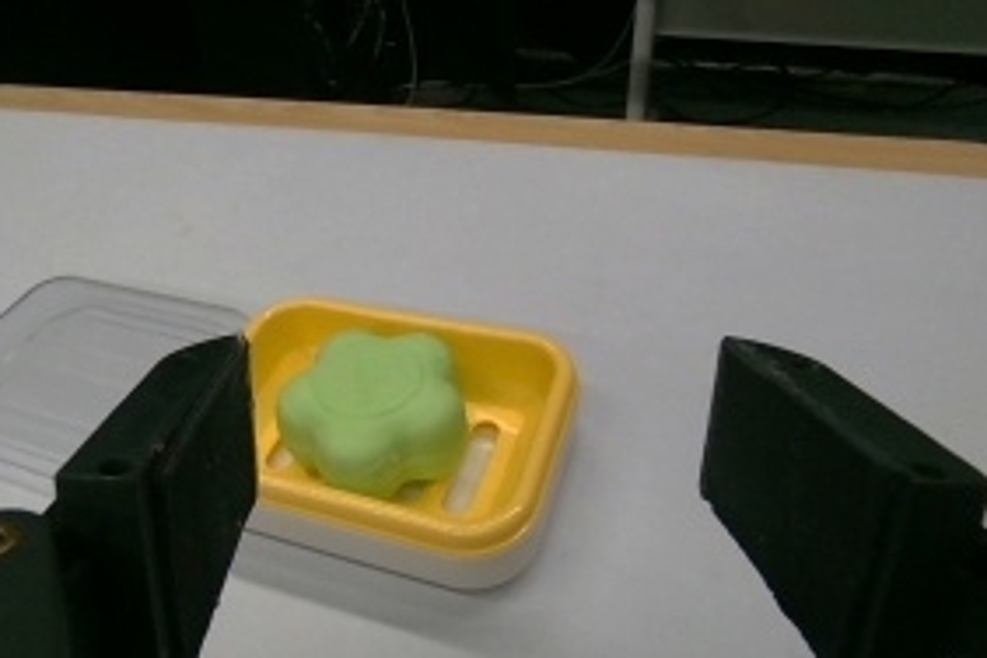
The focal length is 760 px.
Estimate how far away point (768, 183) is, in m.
0.395
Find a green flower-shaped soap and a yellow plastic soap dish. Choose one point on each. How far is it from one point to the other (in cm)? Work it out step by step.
Green flower-shaped soap: at (372, 421), depth ≈ 24.2 cm
Yellow plastic soap dish: at (456, 533), depth ≈ 22.0 cm
Gap in the image plane ≈ 4.0 cm
Depth gap = 24.2 - 22.0 = 2.2 cm
Distance = √(gap in the image plane² + depth gap²) = √(4.0² + 2.2²) = 4.6 cm
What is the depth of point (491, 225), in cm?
39.6
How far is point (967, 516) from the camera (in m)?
0.066
